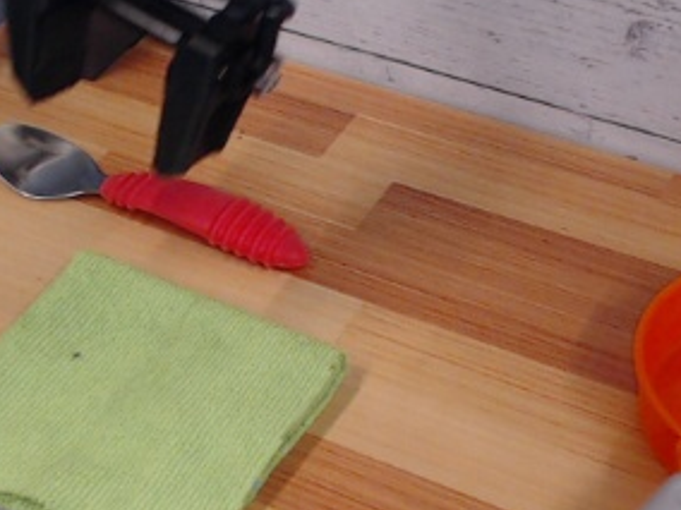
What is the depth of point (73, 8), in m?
0.455
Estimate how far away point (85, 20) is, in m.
0.464
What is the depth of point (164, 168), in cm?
44.2
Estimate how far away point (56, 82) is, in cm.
46.8
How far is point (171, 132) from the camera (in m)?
0.433
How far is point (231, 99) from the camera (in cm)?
44.5
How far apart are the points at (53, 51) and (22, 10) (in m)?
0.021
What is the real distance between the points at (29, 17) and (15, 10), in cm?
0.6
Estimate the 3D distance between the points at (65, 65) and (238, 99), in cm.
6.4
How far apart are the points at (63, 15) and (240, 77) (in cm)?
7.0
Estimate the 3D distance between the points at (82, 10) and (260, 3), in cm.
8.3
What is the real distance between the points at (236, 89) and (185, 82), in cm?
1.7
